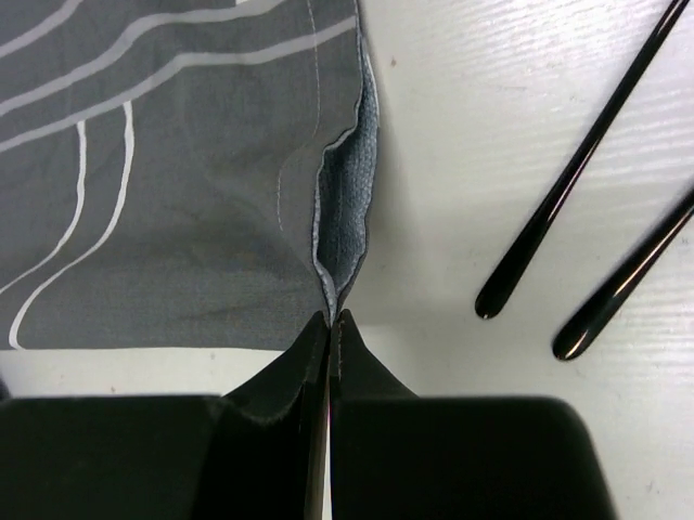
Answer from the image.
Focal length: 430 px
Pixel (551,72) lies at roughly 15 centimetres from the camera.
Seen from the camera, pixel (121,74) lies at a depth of 22 centimetres.
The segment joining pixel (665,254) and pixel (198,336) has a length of 22 centimetres.
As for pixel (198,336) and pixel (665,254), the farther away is pixel (198,336).
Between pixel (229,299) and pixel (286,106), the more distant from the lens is pixel (229,299).
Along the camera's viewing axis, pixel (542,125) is 16 centimetres out.
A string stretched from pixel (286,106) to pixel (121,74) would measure 10 centimetres.
